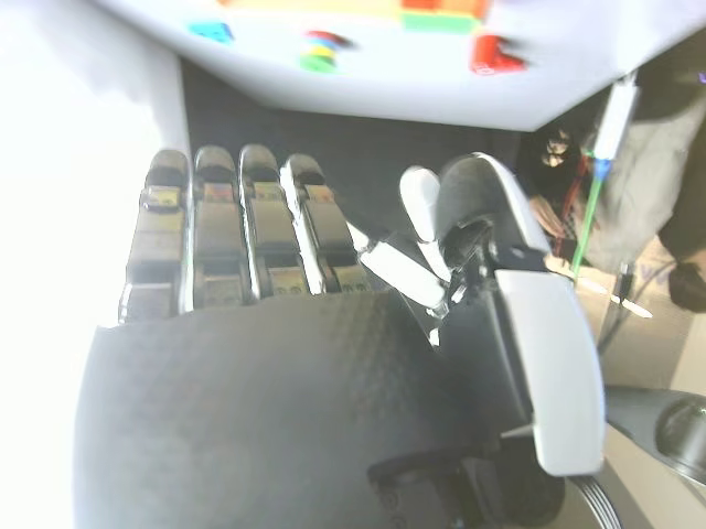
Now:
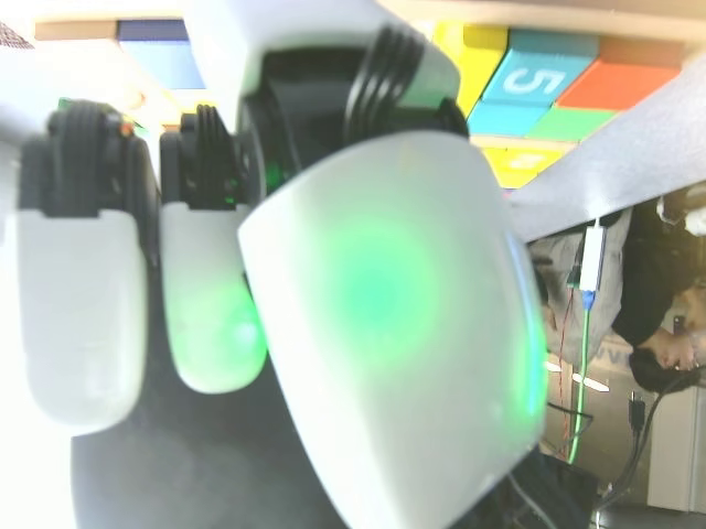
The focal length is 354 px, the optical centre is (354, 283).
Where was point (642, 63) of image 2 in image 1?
out of view
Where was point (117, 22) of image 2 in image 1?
out of view
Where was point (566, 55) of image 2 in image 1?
out of view
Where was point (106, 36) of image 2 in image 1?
out of view
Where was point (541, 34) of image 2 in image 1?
out of view
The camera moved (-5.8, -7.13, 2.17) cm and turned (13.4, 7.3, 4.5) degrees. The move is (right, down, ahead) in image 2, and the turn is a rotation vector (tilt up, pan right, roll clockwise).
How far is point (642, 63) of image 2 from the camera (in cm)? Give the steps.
In image 1: out of view, so can't triangulate
Estimated depth ≈ 11.2 cm
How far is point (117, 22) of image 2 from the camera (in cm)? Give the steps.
In image 1: out of view, so can't triangulate
Estimated depth ≈ 10.9 cm
